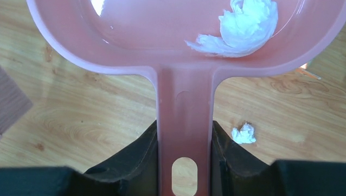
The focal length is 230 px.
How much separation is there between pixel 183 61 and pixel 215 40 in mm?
24

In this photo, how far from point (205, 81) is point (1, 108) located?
33.4 cm

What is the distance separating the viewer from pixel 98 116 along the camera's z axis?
39.9 cm

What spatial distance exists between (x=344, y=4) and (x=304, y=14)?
1.9 centimetres

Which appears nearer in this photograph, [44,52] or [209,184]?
[209,184]

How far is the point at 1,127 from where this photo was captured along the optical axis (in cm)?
33.8

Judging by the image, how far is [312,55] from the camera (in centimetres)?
9.4

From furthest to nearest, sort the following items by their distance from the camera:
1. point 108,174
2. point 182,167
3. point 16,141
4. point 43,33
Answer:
1. point 16,141
2. point 182,167
3. point 43,33
4. point 108,174

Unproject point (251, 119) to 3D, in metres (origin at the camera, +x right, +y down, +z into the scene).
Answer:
(0.122, 0.034, 0.353)

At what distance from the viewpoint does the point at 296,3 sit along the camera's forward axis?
0.357 feet

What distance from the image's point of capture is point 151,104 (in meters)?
0.378

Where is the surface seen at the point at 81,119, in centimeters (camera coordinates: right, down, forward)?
(-15.6, 3.7, 40.5)

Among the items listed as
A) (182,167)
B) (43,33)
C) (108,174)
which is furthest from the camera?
(182,167)

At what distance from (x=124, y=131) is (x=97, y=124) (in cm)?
5.1

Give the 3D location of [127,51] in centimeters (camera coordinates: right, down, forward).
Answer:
(-2.4, -2.5, 12.4)

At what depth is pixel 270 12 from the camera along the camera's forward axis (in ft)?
0.362

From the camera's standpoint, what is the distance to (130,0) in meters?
0.117

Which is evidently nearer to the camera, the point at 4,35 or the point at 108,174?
the point at 108,174

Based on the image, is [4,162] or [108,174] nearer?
[108,174]

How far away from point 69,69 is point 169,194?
13.46 inches

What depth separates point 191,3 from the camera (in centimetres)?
11.5

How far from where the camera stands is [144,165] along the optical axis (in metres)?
0.083

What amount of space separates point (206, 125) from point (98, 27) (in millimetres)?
75
